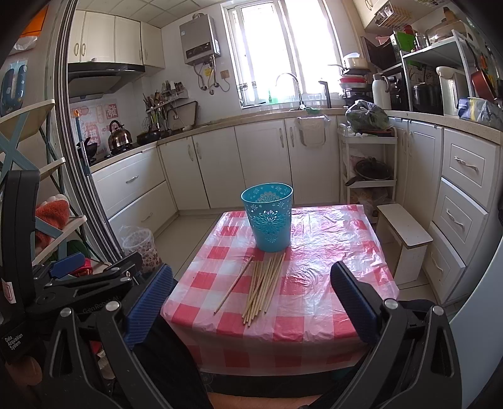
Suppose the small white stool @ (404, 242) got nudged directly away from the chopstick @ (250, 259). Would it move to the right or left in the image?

right

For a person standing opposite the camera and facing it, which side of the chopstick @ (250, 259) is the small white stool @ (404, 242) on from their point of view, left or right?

left

